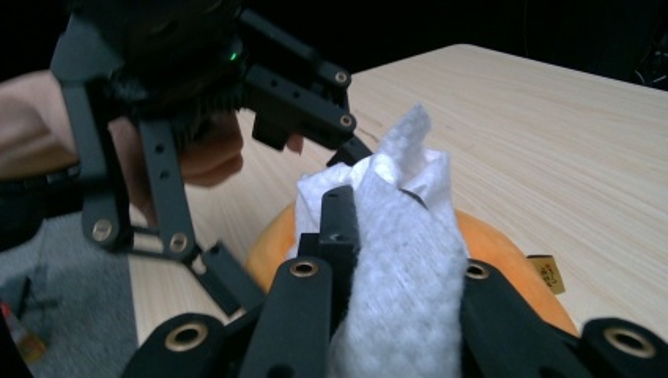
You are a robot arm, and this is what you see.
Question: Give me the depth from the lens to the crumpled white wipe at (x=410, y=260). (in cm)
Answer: 6.8cm

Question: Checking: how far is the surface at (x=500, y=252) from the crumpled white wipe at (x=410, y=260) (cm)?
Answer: 7.1cm

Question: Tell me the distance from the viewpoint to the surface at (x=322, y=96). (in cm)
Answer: 15.8cm

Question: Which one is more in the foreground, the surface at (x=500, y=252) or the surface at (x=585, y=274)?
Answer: the surface at (x=500, y=252)

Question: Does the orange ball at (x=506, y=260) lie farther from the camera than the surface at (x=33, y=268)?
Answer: no

